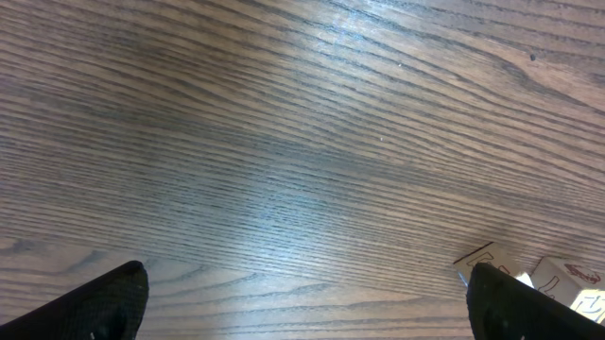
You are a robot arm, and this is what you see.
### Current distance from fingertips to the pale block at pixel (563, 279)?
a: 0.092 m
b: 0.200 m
b

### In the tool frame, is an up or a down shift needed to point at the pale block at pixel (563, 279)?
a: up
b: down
b

